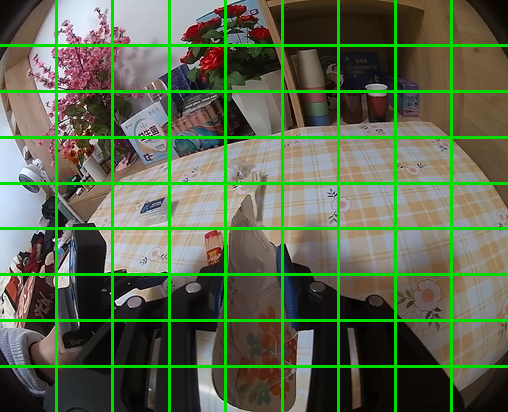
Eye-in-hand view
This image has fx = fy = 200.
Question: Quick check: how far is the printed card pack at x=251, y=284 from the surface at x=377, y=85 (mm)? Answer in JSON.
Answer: {"estimate_mm": 601}

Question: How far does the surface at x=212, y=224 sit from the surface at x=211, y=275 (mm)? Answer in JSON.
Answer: {"estimate_mm": 239}

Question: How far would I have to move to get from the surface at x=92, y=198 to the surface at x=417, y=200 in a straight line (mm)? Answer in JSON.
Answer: {"estimate_mm": 1483}

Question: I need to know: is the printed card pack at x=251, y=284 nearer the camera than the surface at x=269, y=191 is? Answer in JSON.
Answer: {"estimate": true}

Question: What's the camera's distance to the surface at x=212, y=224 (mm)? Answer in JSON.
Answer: {"estimate_mm": 321}

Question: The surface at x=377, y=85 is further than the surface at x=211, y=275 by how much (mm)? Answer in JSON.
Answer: {"estimate_mm": 314}

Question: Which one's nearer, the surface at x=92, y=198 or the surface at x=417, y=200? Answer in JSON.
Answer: {"estimate": "surface at x=417, y=200"}

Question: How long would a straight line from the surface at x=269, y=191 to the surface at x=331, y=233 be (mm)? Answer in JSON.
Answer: {"estimate_mm": 136}

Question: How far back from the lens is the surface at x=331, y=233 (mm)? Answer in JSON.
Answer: {"estimate_mm": 238}

